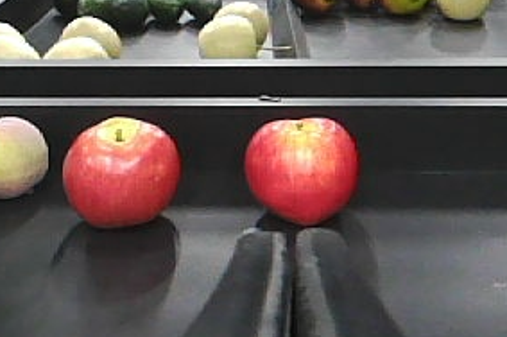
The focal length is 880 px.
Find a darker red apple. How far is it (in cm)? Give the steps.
Location: (301, 162)
Edges: (246, 171), (357, 171)
Size in pixels = 357 − 246 = 111 px
Real size ≈ 9.6 cm
Depth = focal length × real size / size in pixels = 880 × 9.6 / 111 = 76.1 cm
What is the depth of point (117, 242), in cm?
74.4
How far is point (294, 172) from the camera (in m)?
0.74
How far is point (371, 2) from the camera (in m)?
1.47
